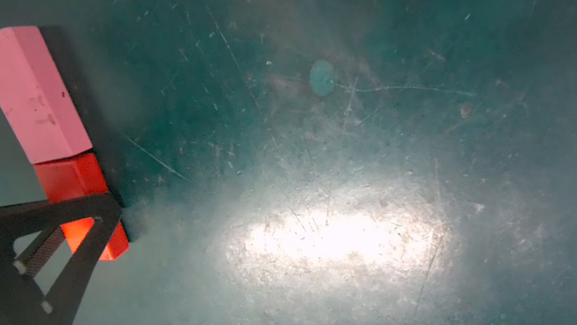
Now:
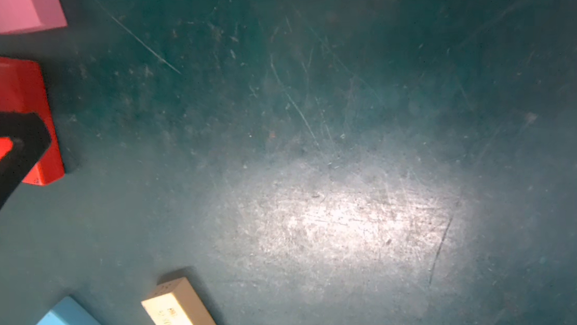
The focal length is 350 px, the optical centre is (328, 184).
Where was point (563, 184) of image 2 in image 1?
[512, 256]
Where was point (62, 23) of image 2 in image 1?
[88, 146]
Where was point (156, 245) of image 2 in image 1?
[174, 313]
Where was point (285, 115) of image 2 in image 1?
[277, 209]
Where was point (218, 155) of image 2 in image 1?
[223, 241]
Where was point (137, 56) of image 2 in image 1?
[151, 167]
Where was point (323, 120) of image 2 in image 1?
[309, 212]
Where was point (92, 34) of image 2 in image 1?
[113, 151]
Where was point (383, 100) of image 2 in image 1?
[357, 196]
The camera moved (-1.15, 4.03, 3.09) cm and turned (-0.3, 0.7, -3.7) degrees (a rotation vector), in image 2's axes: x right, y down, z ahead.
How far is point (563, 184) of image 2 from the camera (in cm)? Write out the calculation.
Match in image 1: (512, 256)
Lens distortion: small
With the camera's turn undone = (512, 256) rotated by (0.3, -0.7, 3.7) degrees = (501, 265)
Shift in y = 265 - 184 = 81 px
Pixels from centre = 265 - 184 = 81 px
Depth = (focal length * move down - pixels from centre * move ahead) / shift = (350 * 4.03 - 81 * 3.09) / 81 = (1410.5 - 250.29) / 81 = 1160.21 / 81 = 14.3 cm
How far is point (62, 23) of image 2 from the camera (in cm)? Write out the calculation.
Match in image 1: (88, 146)
Lens distortion: small, but non-square pixels can throw off triangulation
Depth ~ 16.2 cm
